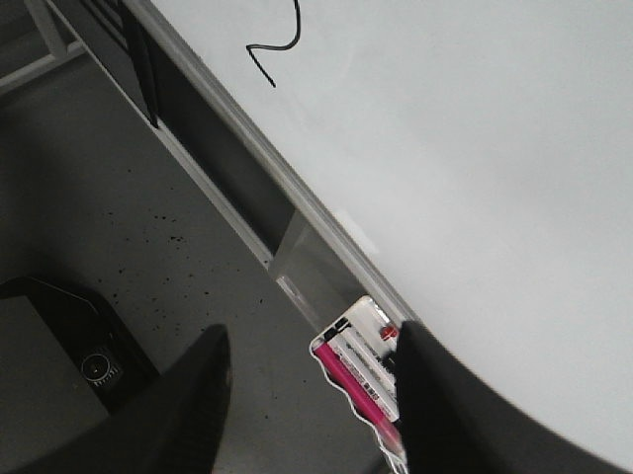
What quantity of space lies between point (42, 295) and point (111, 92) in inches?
22.04

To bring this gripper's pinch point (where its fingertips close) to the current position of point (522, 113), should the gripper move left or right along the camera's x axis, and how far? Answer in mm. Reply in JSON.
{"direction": "right", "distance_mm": 103}

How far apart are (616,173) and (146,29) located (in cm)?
34.8

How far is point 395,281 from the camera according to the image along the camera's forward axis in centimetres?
34.9

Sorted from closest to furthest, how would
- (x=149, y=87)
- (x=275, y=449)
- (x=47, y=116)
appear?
(x=149, y=87), (x=275, y=449), (x=47, y=116)

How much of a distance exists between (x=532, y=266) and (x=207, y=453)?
24.0cm

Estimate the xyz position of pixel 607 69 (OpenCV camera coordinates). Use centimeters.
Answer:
(12.9, -7.1, 21.9)

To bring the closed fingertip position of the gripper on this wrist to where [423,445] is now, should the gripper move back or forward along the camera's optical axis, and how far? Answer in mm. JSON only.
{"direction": "back", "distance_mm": 23}

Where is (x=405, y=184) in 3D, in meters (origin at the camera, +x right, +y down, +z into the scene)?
(0.055, -0.028, 0.312)

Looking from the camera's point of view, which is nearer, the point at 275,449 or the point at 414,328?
the point at 414,328

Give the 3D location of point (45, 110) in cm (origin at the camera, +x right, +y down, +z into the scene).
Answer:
(-67.3, -28.7, 120.0)

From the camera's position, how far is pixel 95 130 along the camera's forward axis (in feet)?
3.972

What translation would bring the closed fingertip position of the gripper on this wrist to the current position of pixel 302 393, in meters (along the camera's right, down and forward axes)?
(-0.043, 0.354, 1.007)

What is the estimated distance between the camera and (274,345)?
1.143 metres

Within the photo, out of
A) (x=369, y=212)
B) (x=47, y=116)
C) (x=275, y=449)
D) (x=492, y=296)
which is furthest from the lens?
(x=47, y=116)

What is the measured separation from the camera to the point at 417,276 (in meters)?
0.335

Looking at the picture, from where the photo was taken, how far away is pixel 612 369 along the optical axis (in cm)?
27.5

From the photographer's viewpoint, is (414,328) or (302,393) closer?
(414,328)

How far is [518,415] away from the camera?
2.96 inches

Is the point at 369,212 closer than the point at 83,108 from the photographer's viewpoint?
Yes

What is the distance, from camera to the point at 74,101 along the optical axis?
1.220 meters

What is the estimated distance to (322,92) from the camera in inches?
12.76

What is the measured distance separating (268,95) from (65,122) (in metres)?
1.045

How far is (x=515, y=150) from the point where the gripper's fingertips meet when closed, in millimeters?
190

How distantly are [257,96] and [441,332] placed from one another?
8.54 inches

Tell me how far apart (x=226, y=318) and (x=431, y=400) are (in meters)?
1.093

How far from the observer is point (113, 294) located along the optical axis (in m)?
1.105
